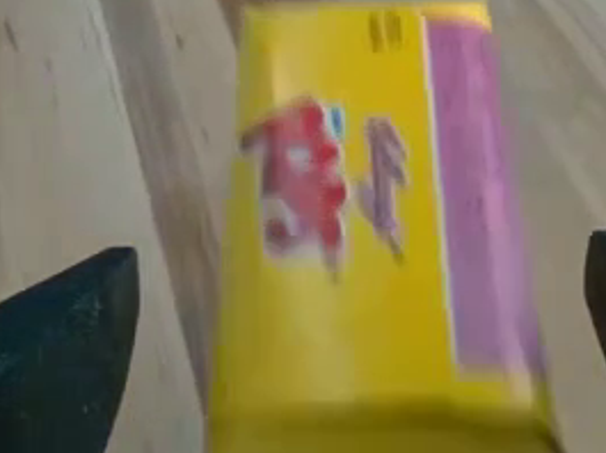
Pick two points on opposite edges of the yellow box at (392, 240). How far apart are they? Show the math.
True size ≈ 4.0 cm
Edge pixels: (225, 247), (522, 236)
Apparent size = √((522 − 225)² + (247 − 236)²) = 297 px
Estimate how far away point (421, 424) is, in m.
0.085
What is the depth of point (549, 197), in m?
0.238
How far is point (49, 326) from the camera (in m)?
0.077
